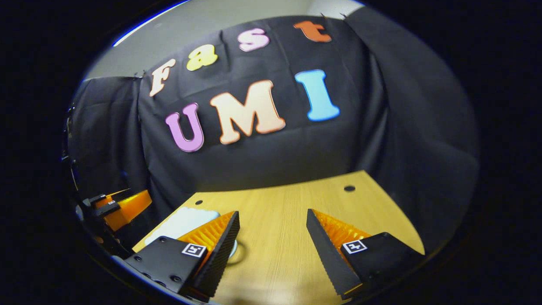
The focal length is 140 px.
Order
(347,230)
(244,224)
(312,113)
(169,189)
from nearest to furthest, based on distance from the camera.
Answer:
(347,230) → (244,224) → (312,113) → (169,189)

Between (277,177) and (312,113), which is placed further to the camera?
(277,177)

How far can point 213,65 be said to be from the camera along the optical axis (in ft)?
2.29

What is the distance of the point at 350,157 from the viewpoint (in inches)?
28.31

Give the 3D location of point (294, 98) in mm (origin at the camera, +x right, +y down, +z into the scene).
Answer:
(125, -326, 700)

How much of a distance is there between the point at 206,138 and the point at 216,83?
15.39 inches

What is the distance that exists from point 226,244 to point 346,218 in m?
0.46

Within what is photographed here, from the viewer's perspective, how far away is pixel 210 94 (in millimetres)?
729

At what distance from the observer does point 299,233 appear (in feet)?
1.30

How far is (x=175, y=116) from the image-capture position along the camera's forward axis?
0.76 metres

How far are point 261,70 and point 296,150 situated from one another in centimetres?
56.6

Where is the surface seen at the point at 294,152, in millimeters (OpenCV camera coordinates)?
(128, -2, 750)

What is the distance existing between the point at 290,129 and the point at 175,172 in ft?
2.86

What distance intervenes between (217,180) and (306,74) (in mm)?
899

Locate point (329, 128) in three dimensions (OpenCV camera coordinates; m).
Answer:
(0.313, -0.146, 0.696)

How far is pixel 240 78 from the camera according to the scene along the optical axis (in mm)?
704

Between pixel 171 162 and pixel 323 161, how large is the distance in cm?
102.8

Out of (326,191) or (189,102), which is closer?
(326,191)

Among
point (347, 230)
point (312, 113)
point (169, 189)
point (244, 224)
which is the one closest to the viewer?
point (347, 230)

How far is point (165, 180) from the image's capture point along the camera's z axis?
35.14 inches

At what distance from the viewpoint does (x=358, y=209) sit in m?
0.41

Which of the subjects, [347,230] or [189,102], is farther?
[189,102]

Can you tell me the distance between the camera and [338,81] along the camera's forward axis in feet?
2.07
